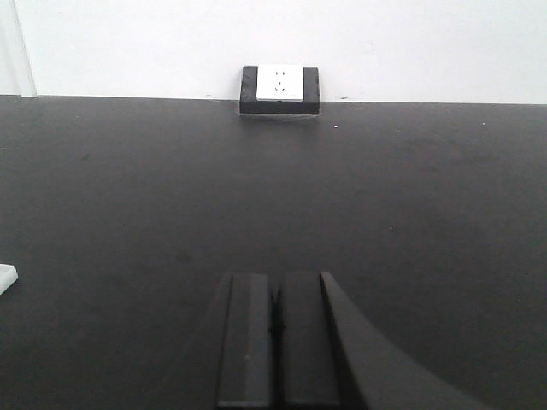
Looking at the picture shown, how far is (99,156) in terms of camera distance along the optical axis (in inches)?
23.39

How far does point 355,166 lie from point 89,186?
342mm

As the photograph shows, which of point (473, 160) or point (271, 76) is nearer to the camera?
point (473, 160)

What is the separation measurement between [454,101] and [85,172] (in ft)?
2.25

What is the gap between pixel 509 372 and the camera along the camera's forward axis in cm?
28.6

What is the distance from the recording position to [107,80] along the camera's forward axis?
2.768 ft

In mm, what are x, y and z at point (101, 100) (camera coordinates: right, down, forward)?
(-334, -176, 829)

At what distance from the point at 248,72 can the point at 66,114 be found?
13.20 inches

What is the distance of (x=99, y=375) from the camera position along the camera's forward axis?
0.28 metres

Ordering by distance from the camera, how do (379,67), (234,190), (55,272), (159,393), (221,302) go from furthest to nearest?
1. (379,67)
2. (234,190)
3. (55,272)
4. (221,302)
5. (159,393)

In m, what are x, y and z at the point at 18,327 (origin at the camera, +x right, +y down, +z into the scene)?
(-0.189, 0.102, 0.317)

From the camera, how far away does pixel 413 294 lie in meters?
0.35

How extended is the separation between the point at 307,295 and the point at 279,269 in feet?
0.92

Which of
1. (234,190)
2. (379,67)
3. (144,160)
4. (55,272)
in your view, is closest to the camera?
(55,272)

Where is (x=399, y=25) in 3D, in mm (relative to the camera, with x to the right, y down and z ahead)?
(232, -303, 778)

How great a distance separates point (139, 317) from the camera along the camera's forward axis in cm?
32.7

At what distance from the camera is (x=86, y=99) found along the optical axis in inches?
32.81

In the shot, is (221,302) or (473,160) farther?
(473,160)

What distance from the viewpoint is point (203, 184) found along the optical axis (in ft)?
1.71

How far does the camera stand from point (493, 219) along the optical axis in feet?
1.49

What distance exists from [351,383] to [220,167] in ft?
1.67

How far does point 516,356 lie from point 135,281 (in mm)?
298

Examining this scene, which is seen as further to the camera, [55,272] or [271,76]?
[271,76]
